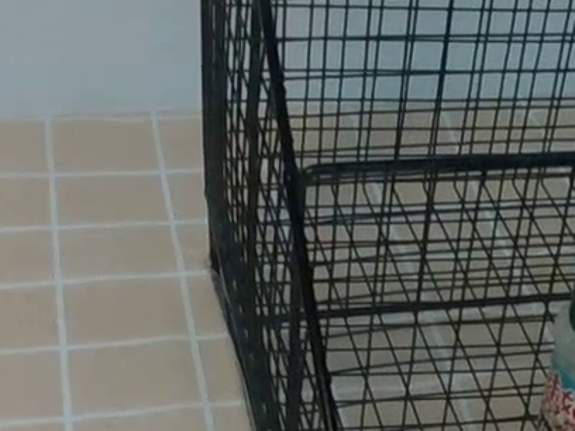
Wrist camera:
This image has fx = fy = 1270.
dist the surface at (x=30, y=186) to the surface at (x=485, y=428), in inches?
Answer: Around 9.0 inches, point to point.
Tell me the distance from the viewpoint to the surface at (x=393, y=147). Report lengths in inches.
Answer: I'd say 23.4 inches.
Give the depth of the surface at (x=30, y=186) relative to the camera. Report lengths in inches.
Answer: Somewhere near 22.1 inches.
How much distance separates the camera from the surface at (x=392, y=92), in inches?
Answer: Estimated at 24.9 inches.
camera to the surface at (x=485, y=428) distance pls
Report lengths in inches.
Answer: The depth is 17.7 inches.
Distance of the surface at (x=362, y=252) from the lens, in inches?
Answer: That's 21.0 inches.
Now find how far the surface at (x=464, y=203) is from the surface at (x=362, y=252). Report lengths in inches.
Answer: Roughly 2.5 inches in a straight line.
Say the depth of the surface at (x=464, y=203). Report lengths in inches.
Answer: Its depth is about 22.4 inches.
